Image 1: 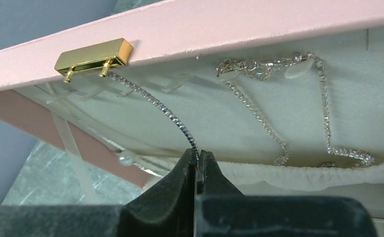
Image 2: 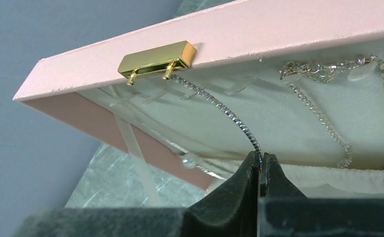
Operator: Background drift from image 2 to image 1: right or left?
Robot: left
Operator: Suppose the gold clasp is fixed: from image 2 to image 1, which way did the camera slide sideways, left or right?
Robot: right
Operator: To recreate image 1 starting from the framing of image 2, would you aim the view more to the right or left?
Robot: right
